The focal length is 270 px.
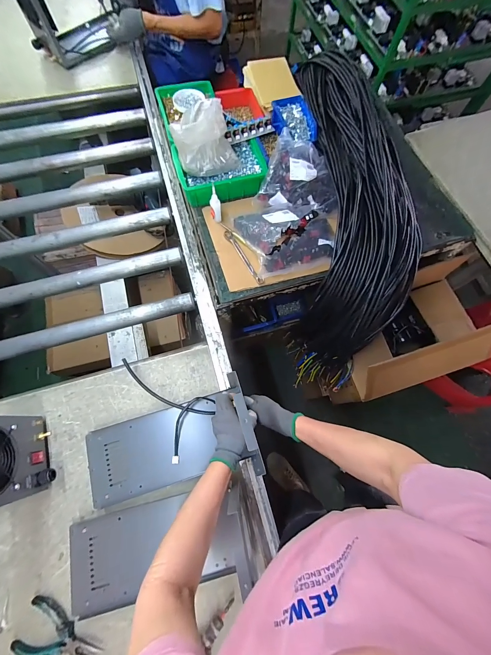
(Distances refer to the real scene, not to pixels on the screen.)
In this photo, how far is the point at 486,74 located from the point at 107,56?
5.614 feet

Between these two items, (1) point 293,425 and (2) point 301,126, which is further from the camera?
(2) point 301,126

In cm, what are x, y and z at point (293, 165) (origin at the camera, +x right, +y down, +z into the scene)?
(13.5, -46.1, 76.7)

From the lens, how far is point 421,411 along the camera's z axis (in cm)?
117.6

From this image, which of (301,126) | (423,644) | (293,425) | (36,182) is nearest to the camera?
(423,644)

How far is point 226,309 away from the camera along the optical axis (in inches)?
28.86

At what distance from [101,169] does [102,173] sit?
0.069ft

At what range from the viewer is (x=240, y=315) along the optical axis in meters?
1.105

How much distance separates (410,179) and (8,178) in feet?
4.397

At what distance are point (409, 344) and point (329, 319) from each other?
425 millimetres

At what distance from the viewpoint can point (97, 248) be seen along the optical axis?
99.2 cm

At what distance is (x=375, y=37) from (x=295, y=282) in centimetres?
117.5

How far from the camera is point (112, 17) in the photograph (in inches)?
40.03

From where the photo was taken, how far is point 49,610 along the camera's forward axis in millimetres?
506

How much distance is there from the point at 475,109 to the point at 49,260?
2.245 m

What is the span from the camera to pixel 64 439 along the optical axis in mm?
606

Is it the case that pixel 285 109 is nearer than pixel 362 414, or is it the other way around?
pixel 285 109

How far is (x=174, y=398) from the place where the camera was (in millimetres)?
641

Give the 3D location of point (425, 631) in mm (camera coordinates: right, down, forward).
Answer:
(112, 190, 169)

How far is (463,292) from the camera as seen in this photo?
1.641 m

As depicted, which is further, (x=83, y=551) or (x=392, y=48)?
(x=392, y=48)

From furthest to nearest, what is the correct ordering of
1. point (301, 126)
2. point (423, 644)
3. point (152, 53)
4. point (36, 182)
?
point (36, 182) > point (152, 53) > point (301, 126) > point (423, 644)

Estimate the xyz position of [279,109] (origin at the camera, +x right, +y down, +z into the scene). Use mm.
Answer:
(113, -722, 895)
